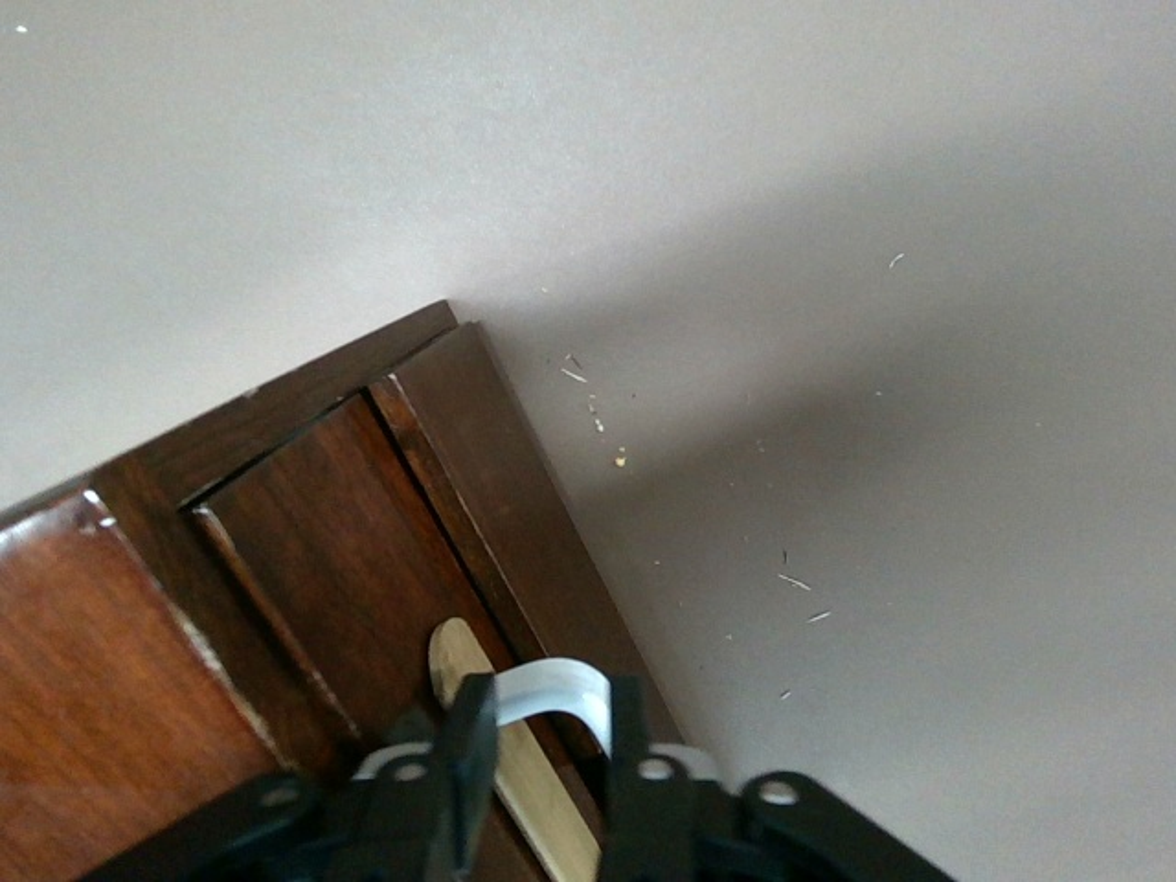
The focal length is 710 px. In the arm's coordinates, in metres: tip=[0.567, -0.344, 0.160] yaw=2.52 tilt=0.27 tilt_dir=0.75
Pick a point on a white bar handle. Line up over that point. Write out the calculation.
White bar handle: pixel (552, 693)
Going straight down, the gripper lands at: (552, 695)
Offset right in the picture ≈ -0.001 m
Offset up in the picture ≈ 0.001 m
Picture right, in the arm's axes = (cos(yaw), sin(yaw)) = (cos(2.52), sin(2.52)) = (-0.813, 0.582)
Picture up, in the arm's axes = (-sin(yaw), cos(yaw)) = (-0.582, -0.813)
Move = offset right × picture right + offset up × picture up = -0.001 × (-0.813, 0.582) + 0.001 × (-0.582, -0.813) = (0.000, -0.001) m
Target = tip + move = (0.567, -0.344) + (0.000, -0.001) = (0.567, -0.345) m
Distance to move = √(0.000² + (-0.001)²) = 0.001 m
Lined up before the move (within 0.02 m)? 0.001 < 0.02, so yes
